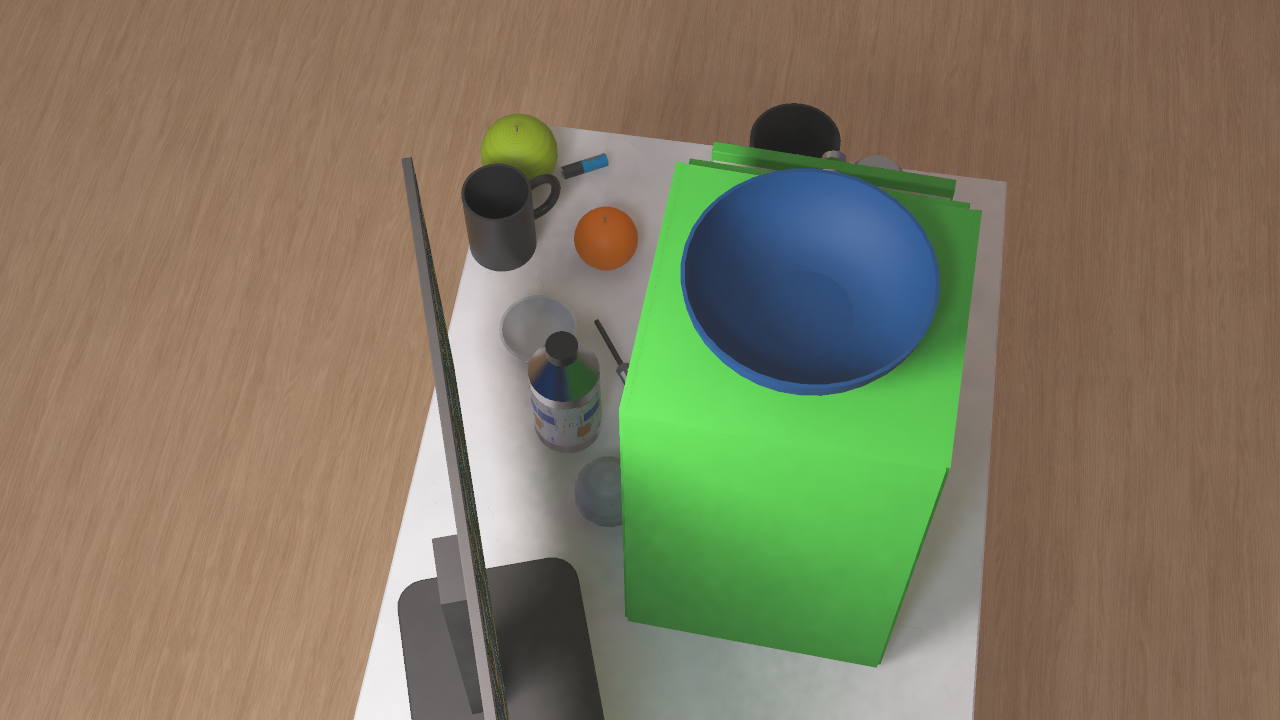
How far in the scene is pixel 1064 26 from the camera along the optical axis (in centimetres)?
279.3

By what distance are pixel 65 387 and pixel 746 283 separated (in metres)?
1.505

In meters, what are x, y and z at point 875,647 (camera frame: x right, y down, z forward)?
(0.209, 0.255, 1.523)

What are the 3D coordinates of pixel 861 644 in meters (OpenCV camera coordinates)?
(0.197, 0.253, 1.523)

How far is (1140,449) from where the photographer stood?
95.18 inches

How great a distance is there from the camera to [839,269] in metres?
1.281

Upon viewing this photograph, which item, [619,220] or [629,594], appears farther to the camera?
[619,220]

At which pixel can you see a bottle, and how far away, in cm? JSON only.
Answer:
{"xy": [565, 393], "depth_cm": 157.7}

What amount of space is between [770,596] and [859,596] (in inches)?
3.20

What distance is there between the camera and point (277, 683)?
2255 mm

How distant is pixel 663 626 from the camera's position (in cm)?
158.3

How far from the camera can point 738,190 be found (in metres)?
1.256

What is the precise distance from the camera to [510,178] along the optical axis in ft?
5.719

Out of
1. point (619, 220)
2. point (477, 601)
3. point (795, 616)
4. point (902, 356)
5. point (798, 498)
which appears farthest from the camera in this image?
point (619, 220)

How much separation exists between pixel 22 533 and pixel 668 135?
1.121 meters

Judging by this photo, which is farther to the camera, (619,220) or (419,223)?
(619,220)

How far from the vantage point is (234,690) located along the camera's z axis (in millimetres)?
2250

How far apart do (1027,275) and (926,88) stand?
0.372m
